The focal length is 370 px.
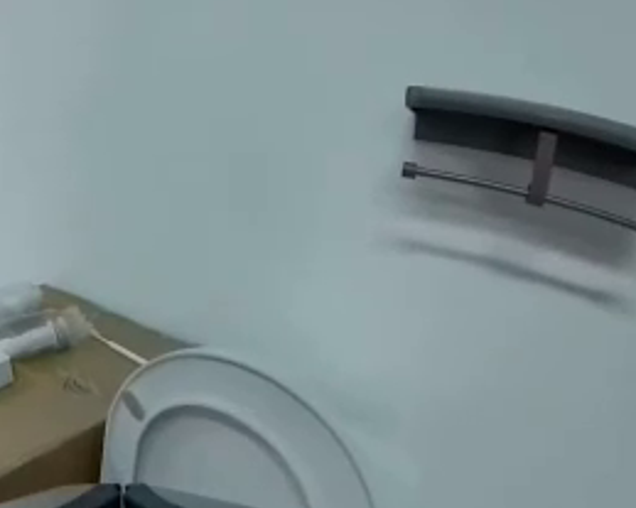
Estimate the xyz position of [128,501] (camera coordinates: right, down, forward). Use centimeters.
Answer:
(-4.6, 7.0, 8.0)

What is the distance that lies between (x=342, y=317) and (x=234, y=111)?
1.182 ft

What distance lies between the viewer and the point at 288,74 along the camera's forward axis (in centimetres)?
55.4

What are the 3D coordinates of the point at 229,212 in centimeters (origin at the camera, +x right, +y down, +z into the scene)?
(-14.2, -7.2, 62.2)

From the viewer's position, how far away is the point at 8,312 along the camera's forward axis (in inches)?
23.45

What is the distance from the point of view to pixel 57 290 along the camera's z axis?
82.0cm

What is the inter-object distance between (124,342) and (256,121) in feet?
1.581

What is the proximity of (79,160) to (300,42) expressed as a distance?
55.3cm

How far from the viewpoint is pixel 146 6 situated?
1.989ft

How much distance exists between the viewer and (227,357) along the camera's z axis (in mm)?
344

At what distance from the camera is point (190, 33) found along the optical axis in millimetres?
590

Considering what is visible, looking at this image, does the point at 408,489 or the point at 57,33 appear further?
the point at 57,33

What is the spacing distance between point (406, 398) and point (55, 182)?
2.958ft

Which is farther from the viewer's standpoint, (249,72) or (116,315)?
(116,315)

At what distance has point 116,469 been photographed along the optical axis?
1.288 ft

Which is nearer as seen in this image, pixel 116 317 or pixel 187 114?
pixel 187 114

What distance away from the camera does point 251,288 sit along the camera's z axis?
629 millimetres

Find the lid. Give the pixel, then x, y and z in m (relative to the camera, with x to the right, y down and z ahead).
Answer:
(239,435), at (-0.066, 0.181, 0.346)
